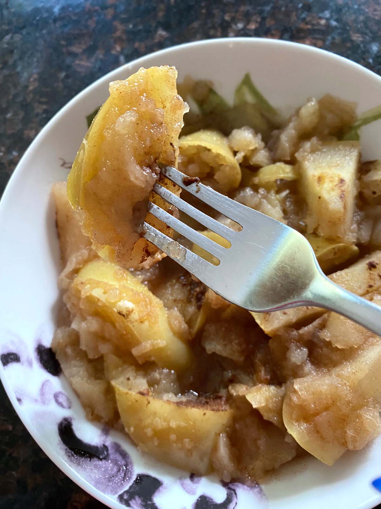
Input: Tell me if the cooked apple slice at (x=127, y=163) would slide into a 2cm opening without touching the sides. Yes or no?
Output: No
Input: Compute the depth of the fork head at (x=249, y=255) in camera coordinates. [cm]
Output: Estimated at 18.2cm.
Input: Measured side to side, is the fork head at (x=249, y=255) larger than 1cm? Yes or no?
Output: Yes
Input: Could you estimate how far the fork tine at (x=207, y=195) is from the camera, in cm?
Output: About 18.8cm from the camera.
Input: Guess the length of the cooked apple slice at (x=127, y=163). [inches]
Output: It's about 2.3in long.
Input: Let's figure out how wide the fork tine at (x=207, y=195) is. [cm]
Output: That'd be about 0.5cm.
